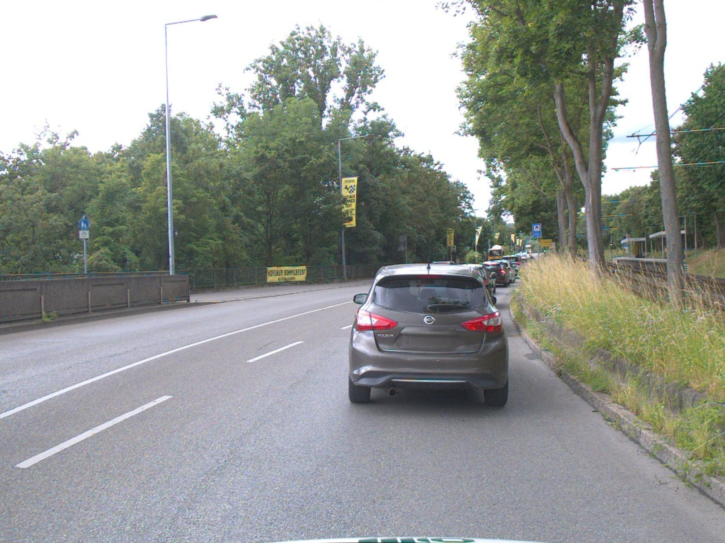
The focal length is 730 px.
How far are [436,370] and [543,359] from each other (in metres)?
4.81

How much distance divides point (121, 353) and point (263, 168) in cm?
4085

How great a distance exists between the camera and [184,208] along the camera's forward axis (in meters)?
39.7

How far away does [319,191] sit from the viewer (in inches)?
2046

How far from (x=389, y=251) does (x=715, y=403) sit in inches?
2722

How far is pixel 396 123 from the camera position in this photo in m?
71.9

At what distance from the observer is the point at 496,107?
2691 centimetres

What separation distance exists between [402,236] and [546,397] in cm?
5762

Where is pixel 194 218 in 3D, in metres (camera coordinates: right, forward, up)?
(-9.19, 40.20, 2.76)

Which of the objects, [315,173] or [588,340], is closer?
[588,340]

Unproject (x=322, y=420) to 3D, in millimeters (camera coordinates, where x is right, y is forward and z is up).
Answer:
(-405, 7487, -1453)

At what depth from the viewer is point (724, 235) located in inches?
2429

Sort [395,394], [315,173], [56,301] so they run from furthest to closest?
[315,173] > [56,301] > [395,394]

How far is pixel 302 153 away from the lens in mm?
52245

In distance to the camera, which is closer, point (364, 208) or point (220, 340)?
point (220, 340)

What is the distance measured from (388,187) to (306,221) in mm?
18182

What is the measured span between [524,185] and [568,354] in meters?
43.4

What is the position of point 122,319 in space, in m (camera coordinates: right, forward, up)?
(-6.45, 19.80, -1.23)

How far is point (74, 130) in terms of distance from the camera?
37.4 m

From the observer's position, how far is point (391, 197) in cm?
6743

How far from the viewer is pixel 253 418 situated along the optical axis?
7336 millimetres

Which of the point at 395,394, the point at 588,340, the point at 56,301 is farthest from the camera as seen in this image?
the point at 56,301

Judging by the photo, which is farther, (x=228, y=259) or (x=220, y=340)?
(x=228, y=259)
